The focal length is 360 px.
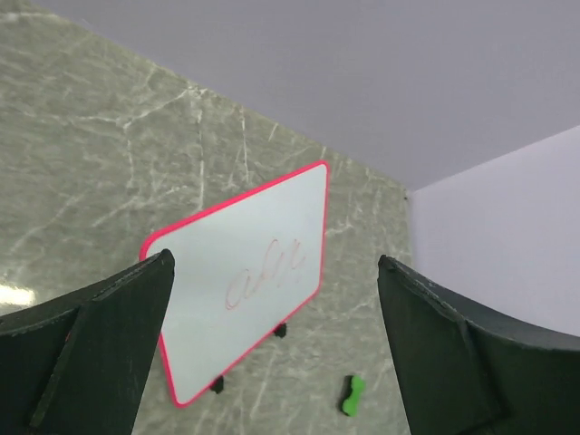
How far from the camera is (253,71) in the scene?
2.265 feet

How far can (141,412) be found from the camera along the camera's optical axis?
484 millimetres

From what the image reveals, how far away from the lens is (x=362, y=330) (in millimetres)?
791

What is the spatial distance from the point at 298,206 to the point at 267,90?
0.305 m

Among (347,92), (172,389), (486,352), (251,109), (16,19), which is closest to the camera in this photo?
(486,352)

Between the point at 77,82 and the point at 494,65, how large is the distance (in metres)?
0.732

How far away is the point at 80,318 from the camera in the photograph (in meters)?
0.083

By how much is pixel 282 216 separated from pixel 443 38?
419 millimetres

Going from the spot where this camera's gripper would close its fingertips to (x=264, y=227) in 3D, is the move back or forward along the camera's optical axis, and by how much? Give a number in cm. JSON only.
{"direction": "forward", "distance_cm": 36.3}

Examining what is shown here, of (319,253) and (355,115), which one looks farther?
(355,115)

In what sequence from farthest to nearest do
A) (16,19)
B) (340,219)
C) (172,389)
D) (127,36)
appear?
(340,219) → (127,36) → (16,19) → (172,389)

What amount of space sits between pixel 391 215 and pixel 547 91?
447mm

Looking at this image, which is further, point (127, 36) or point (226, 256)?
point (127, 36)

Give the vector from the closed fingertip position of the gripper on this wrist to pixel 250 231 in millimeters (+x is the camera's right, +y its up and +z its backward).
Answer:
(-47, 1, -341)

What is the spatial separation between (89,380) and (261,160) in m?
0.690

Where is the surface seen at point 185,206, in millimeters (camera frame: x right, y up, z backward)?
(-180, 24, -616)

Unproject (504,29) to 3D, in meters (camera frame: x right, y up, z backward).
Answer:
(0.360, 0.317, -0.585)

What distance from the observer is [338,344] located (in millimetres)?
737

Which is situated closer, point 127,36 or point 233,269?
point 233,269

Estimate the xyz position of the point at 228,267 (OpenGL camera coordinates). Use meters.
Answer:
(-0.081, -0.065, -0.479)

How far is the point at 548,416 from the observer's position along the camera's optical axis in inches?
2.23

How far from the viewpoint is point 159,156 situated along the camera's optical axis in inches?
24.20

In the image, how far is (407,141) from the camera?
2.900 feet

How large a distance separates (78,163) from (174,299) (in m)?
0.277

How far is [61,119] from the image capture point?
1.746 ft

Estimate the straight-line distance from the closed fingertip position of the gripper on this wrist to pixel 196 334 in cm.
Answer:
36.4

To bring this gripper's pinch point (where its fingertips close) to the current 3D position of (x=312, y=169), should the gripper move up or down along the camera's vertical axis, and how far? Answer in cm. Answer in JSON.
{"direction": "up", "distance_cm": 9.7}
